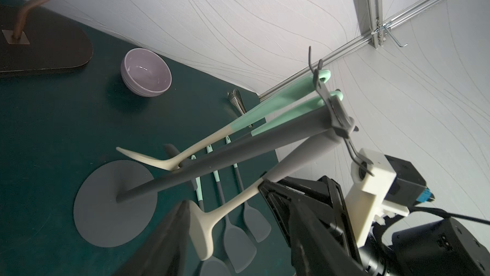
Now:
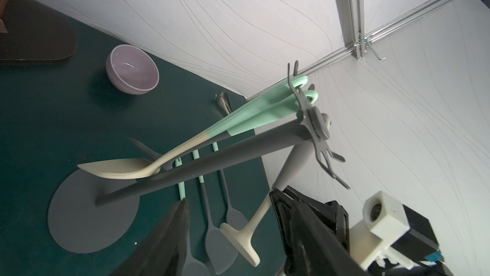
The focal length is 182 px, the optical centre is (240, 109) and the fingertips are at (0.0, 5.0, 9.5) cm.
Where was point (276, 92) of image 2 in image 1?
[295, 87]
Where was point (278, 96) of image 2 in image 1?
[297, 90]
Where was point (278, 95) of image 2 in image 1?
[297, 89]
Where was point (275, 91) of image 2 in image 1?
[294, 86]
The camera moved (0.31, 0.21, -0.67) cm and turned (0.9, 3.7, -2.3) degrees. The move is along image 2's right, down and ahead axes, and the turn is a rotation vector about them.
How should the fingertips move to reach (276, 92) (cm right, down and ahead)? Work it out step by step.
In image 1: (295, 87)
Lens distortion: small
With the camera's turn undone = (295, 87) rotated by (-0.9, -3.7, 2.3) degrees = (283, 92)
Parallax in x = 283 − 276 = 7 px, too small to triangulate
Depth ≈ 14.9 cm
Right of the camera = (x − centre x) × depth ÷ focal length = (276 − 240) × 14.9 ÷ 182 = 2.9 cm
Down from the camera = (y − centre y) × depth ÷ focal length = (92 − 109) × 14.9 ÷ 182 = -1.4 cm
From the fingertips = (right, down, depth) − fingertips = (2.9, -1.4, 14.9) − (0.0, 5.0, 9.5) = (2.9, -6.4, 5.4) cm
Between the fingers? no
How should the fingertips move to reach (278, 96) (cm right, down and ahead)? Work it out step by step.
In image 1: (297, 90)
Lens distortion: small
With the camera's turn undone = (297, 90) rotated by (-0.9, -3.7, 2.3) degrees = (285, 95)
Parallax in x = 285 − 278 = 7 px, too small to triangulate
Depth ≈ 15.0 cm
Right of the camera = (x − centre x) × depth ÷ focal length = (278 − 240) × 15.0 ÷ 182 = 3.1 cm
Down from the camera = (y − centre y) × depth ÷ focal length = (96 − 109) × 15.0 ÷ 182 = -1.1 cm
From the fingertips = (right, down, depth) − fingertips = (3.1, -1.1, 15.0) − (0.0, 5.0, 9.5) = (3.1, -6.1, 5.5) cm
Between the fingers? no
